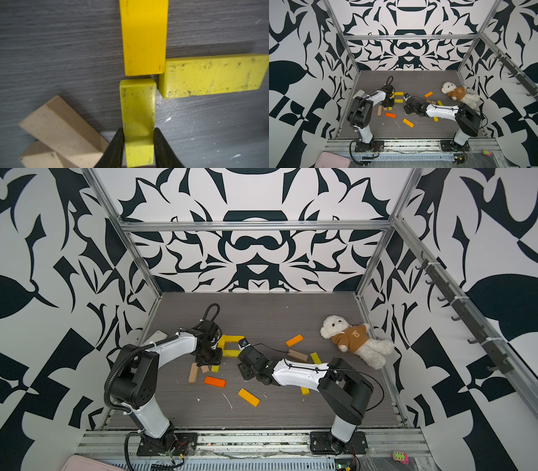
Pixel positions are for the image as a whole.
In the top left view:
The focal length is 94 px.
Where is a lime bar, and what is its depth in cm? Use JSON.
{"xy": [211, 75], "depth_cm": 7.3}
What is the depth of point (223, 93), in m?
0.10
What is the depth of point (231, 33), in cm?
7.9
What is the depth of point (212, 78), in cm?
7.4
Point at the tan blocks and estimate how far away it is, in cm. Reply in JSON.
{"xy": [62, 127], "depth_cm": 7.5}
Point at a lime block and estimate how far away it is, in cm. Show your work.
Pixel: (138, 104)
Edges: (122, 124), (154, 121)
Size in the image = sqrt((154 - 122)**2 + (124 - 121)**2) = 32 px
Actual size ~ 2.6 cm
Depth = focal length * actual size / size in the image = 94 * 2.6 / 32 = 7.6 cm
